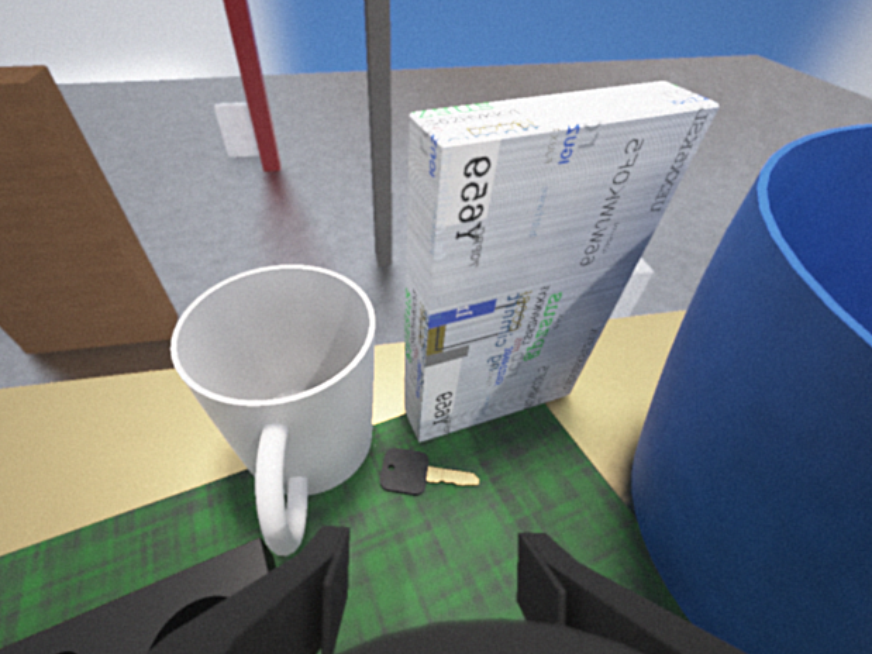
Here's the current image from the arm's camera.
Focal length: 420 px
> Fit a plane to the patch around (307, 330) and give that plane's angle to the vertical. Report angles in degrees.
3
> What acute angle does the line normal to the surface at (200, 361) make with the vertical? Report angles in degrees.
88
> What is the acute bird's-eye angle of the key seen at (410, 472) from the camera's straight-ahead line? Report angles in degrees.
88
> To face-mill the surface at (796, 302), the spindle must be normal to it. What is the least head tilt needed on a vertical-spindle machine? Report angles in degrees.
87
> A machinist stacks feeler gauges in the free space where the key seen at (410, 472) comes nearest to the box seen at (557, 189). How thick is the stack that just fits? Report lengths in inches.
0.3
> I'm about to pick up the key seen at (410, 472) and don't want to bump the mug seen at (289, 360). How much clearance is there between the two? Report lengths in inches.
0.4
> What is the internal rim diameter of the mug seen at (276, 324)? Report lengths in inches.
3.3
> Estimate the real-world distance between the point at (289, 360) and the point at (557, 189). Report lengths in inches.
7.0
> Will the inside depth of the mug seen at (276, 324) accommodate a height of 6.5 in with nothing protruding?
no
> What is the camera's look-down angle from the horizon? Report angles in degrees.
44
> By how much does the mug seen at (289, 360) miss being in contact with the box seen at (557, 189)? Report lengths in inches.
0.7
